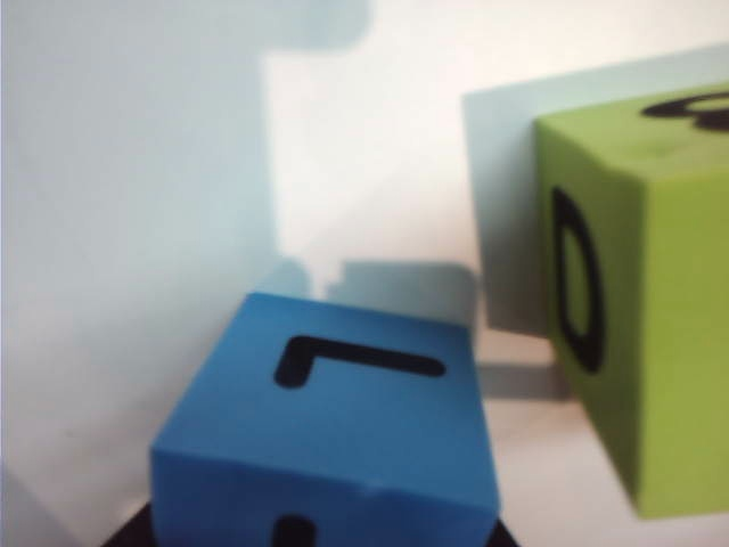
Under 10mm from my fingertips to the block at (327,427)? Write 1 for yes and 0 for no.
0

